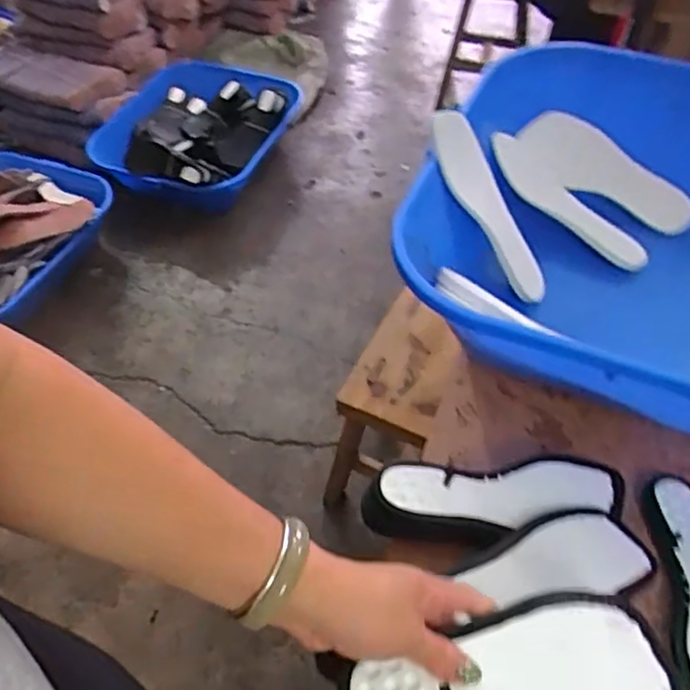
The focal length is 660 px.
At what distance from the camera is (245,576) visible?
1.260ft

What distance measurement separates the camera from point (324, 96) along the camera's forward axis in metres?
2.511

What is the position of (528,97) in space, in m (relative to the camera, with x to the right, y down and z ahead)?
(0.255, -0.344, 0.920)

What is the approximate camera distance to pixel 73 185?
72.65 inches

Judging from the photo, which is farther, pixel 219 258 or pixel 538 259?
pixel 219 258

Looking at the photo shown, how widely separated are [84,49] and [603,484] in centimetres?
216.9

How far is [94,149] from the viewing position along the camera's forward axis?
6.471 ft

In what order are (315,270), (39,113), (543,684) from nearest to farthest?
(543,684), (315,270), (39,113)

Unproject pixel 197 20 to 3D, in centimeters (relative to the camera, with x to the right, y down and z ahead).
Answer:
(-55.3, -121.5, 248.6)

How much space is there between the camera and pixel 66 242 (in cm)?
173.0

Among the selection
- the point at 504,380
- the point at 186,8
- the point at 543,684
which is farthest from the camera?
the point at 186,8

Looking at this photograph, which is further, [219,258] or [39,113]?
[39,113]

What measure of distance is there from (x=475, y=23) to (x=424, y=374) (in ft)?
6.473

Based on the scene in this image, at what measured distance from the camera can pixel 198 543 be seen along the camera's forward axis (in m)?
0.363

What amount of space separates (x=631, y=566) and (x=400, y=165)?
175.0 cm

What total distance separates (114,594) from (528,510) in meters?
0.978

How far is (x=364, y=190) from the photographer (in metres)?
2.122

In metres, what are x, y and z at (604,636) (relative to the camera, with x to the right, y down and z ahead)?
(0.177, 0.198, 0.451)

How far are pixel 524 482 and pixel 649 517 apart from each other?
12.8cm

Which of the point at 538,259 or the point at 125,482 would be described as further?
the point at 538,259

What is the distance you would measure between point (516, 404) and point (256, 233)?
4.365ft

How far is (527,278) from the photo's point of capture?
2.573 feet

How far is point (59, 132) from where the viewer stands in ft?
6.839
